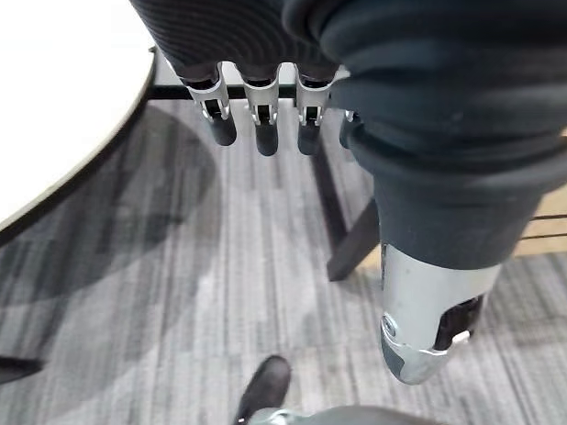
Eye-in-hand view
> Taking 120 cm as the threshold, is point 70,304 beyond it from the camera? (Y/N)
N.
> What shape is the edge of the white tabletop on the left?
Curved, like a round table
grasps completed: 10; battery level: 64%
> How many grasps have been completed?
10 grasps
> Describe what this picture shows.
A black and silver robotic hand is seen close up above a grey streaked floor, with part of a white table on the left and a dark-framed piece of furniture behind.
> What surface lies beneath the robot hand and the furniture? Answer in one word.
Carpet
> How far does the floor near 178,283 lie from the point of view of this shot? Report lengths in centimeters.
66.5
